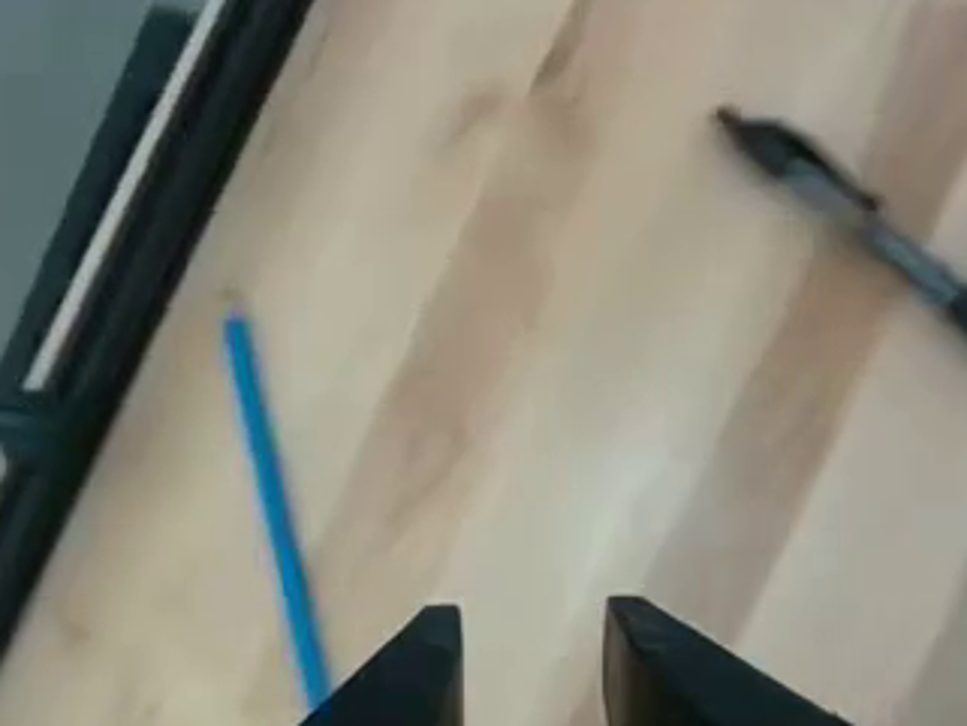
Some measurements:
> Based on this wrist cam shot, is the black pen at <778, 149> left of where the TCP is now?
no
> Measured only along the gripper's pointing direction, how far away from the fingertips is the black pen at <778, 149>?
20cm
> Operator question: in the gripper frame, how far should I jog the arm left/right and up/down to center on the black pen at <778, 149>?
right by 9cm, up by 5cm
